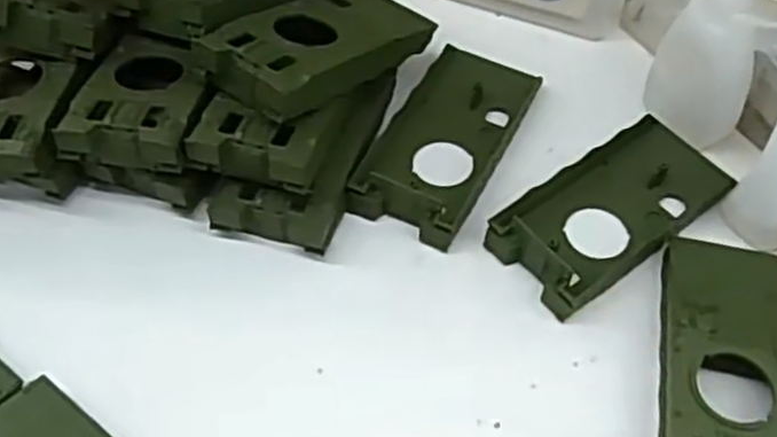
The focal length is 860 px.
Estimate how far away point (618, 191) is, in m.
0.34
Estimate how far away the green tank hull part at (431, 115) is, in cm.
37.0
